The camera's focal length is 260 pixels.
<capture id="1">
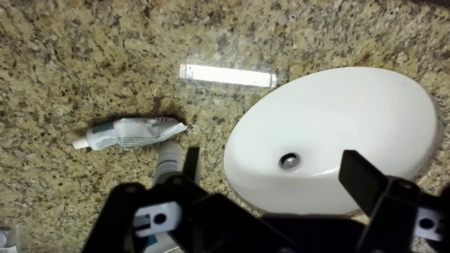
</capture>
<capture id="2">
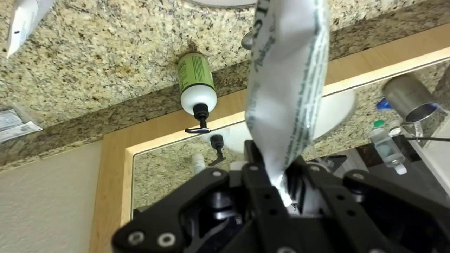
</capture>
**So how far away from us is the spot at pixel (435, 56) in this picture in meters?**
0.463

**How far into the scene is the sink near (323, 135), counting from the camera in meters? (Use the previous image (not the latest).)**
0.453

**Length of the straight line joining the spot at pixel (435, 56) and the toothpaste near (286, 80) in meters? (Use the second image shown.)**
0.506

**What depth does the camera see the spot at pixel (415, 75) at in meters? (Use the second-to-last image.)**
0.410

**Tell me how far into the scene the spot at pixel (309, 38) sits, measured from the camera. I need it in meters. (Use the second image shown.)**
0.101

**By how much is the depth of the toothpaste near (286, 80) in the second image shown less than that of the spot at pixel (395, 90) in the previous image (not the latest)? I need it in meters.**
0.308

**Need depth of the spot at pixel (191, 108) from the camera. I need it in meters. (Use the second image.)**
0.475

